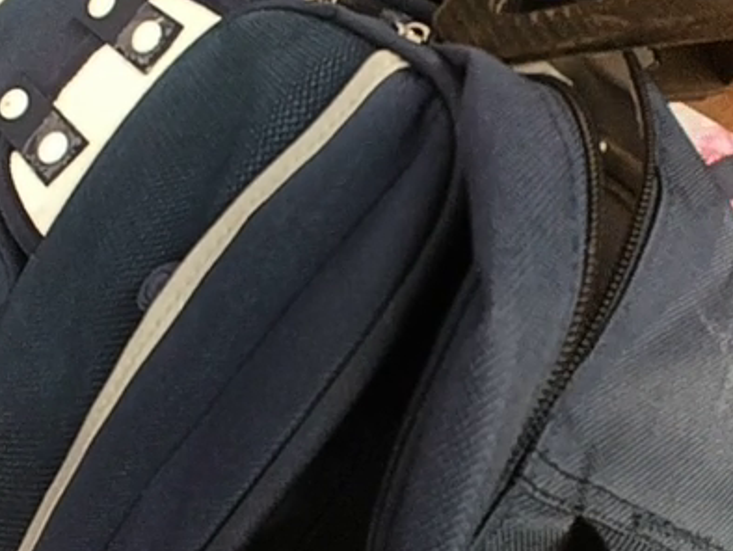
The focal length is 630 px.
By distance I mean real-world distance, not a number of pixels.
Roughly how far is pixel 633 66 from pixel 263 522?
0.418ft

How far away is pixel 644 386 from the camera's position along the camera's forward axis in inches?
4.28

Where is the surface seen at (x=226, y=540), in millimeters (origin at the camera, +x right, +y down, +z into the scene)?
(-26, 49, 107)

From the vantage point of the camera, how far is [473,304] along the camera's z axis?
0.09 metres

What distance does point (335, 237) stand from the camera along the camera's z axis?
5.04 inches

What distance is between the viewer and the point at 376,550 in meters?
0.08

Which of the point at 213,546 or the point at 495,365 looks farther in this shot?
the point at 213,546

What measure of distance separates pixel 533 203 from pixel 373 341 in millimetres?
37

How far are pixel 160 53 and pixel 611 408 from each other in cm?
20.5

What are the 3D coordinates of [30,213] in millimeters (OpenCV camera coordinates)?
(-131, -24, 220)

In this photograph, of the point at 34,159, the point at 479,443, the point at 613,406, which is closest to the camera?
the point at 479,443

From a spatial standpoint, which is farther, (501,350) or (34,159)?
(34,159)

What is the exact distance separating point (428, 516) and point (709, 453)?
6.6 cm

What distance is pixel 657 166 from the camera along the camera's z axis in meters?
0.12

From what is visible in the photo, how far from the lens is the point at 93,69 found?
9.20 inches

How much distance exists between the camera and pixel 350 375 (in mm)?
110

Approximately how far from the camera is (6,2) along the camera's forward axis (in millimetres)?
257

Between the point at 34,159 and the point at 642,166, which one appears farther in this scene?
the point at 34,159

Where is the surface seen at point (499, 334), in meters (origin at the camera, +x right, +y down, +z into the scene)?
(0.019, 0.008, 0.089)

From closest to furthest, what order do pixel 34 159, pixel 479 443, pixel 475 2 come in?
pixel 479 443 < pixel 475 2 < pixel 34 159

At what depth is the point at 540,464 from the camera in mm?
99

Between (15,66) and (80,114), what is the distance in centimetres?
5.5
